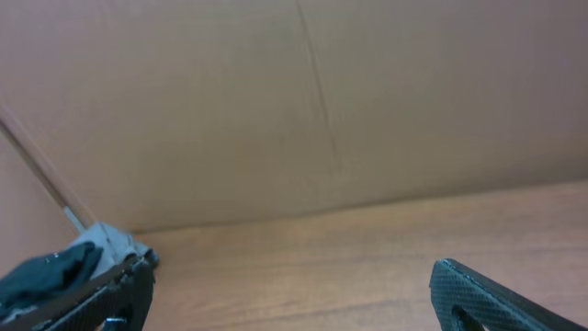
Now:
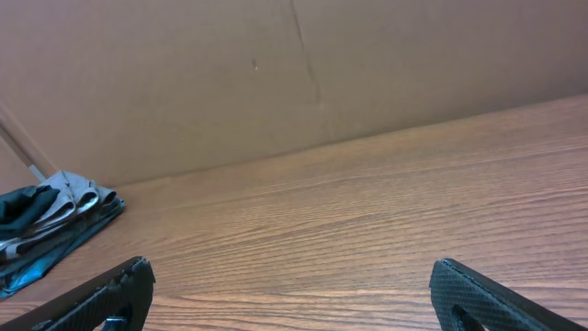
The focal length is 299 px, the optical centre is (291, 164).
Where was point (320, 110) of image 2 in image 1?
[341, 180]
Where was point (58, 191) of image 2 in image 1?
[102, 250]
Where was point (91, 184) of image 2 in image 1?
[130, 241]
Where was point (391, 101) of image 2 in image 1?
[407, 176]
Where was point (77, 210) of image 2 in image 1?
hidden
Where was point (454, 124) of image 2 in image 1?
[465, 200]
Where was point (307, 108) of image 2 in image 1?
[329, 177]
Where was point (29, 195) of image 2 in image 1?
[80, 258]
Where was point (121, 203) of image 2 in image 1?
[155, 257]
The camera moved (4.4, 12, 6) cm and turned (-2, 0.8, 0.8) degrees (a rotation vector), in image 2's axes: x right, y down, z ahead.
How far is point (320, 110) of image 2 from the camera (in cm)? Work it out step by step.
Same point in image 1: (341, 180)
Lens distortion: small
Without the rotation = (341, 180) rotated by (2, -0.8, -0.8) degrees = (337, 169)
Parallax in y = 169 - 110 = 59 px
Pixels from centre = 169 - 164 = 5 px
Depth = (focal length * move down - pixels from centre * move ahead) / parallax = (299 * 12 - 5 * 6) / 59 = (3588 - 30) / 59 = 3558 / 59 = 60.3 cm
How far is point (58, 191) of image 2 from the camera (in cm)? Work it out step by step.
Same point in image 1: (102, 250)
Lens distortion: small
Without the rotation = (102, 250) rotated by (2, -0.8, -0.8) degrees = (99, 242)
Parallax in y = 242 - 191 = 51 px
Pixels from centre = 242 - 164 = 78 px
Depth = (focal length * move down - pixels from centre * move ahead) / parallax = (299 * 12 - 78 * 6) / 51 = (3588 - 468) / 51 = 3120 / 51 = 61.2 cm
